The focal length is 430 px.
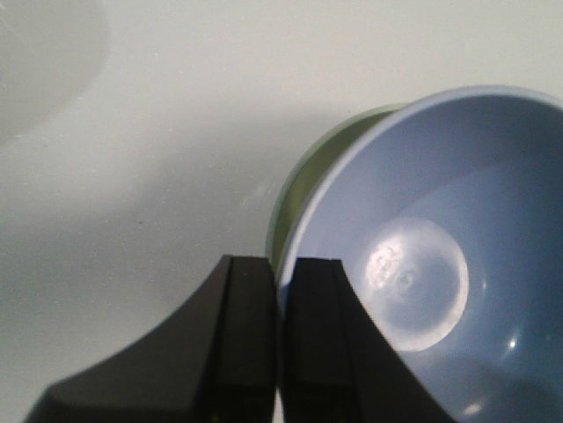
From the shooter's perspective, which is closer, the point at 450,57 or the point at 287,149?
the point at 287,149

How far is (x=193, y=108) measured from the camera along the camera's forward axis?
22.8 centimetres

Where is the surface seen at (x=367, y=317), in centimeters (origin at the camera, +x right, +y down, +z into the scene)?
(1.8, 2.6, 9.1)

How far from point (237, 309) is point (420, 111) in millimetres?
77

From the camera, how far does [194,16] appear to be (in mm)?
231

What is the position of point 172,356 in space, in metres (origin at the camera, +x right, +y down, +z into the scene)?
(-0.018, 0.027, 0.071)

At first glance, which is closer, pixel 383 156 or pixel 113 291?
pixel 383 156

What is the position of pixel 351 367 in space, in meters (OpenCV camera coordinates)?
(0.012, 0.031, 0.076)

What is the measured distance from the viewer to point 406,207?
16.4 cm

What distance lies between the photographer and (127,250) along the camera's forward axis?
0.715 feet

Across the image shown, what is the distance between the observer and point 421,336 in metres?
0.170

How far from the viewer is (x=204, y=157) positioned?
0.227m

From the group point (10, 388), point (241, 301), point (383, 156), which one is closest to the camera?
point (241, 301)

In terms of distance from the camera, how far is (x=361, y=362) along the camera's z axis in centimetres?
7.7

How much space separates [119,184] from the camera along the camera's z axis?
0.219 metres

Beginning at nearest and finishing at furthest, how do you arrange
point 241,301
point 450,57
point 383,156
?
point 241,301 → point 383,156 → point 450,57

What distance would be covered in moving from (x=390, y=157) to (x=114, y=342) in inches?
6.42

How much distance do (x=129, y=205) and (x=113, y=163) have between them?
0.023 metres

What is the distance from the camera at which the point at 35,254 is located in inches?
8.29

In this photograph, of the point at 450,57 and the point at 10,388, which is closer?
the point at 10,388

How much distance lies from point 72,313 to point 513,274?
0.198 m

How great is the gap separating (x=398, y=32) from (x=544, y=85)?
0.098m

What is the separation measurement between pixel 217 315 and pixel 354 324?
0.028m
